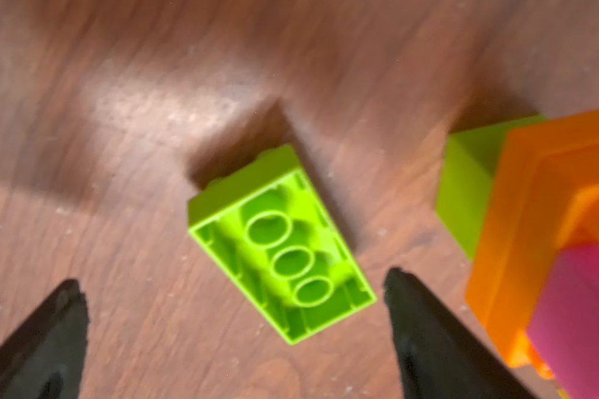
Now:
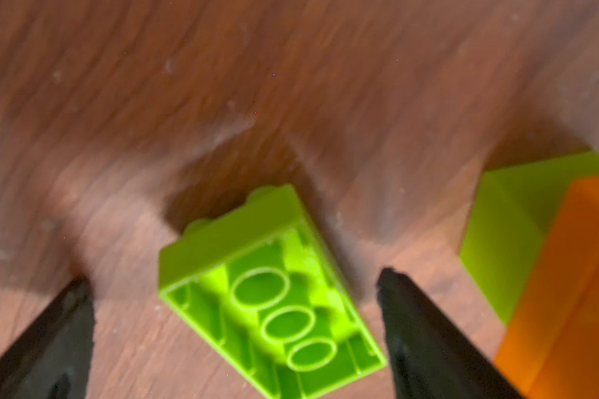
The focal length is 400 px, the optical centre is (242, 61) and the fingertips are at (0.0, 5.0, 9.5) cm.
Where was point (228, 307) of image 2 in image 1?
[243, 249]
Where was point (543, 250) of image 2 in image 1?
[493, 191]
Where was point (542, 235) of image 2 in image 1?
[492, 179]
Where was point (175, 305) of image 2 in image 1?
[201, 241]
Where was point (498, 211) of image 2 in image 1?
[460, 165]
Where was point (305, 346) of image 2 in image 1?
[307, 283]
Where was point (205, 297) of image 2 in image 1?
[224, 242]
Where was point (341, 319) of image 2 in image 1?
[337, 263]
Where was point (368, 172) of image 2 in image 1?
[353, 135]
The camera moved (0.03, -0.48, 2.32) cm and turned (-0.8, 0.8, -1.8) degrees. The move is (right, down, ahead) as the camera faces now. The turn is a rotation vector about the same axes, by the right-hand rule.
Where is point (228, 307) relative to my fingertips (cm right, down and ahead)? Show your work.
In image 1: (243, 249)
Lens distortion: small
Without the rotation = (243, 249) rotated by (0.8, -0.8, 1.8) degrees = (232, 242)
Parallax in y = 242 − 307 = -65 px
Pixels from centre = 242 − 61 = 181 px
Depth = (focal length × move down − pixels from centre × move ahead) ÷ parallax = (400 × (-0.48) − 181 × 2.32) ÷ (-65) = (-192 − 419.92) ÷ (-65) = -611.92 ÷ (-65) = 9.4 cm
Right of the camera ≈ -0.3 cm
Down from the camera ≈ 5.4 cm
From the fingertips = (right, down, depth) − fingertips = (-0.3, 5.4, 9.4) − (0.0, 5.0, 9.5) = (-0.3, 0.4, -0.1) cm
Between the fingers? yes
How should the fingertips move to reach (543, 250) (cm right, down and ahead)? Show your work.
In image 1: (493, 191)
Lens distortion: small
Without the rotation = (493, 191) rotated by (0.8, -0.8, 1.8) degrees = (480, 191)
Parallax in x = 480 − 543 = -63 px
Pixels from centre = 480 − 242 = 238 px
Depth = (focal length × move right − pixels from centre × move ahead) ÷ parallax = (400 × 0.03 − 238 × 2.32) ÷ (-63) = (12 − 552.16) ÷ (-63) = -540.16 ÷ (-63) = 8.6 cm
Right of the camera ≈ 6.5 cm
Down from the camera ≈ 3.8 cm
From the fingertips = (right, down, depth) − fingertips = (6.5, 3.8, 8.6) − (0.0, 5.0, 9.5) = (6.5, -1.2, -0.9) cm
Between the fingers? no
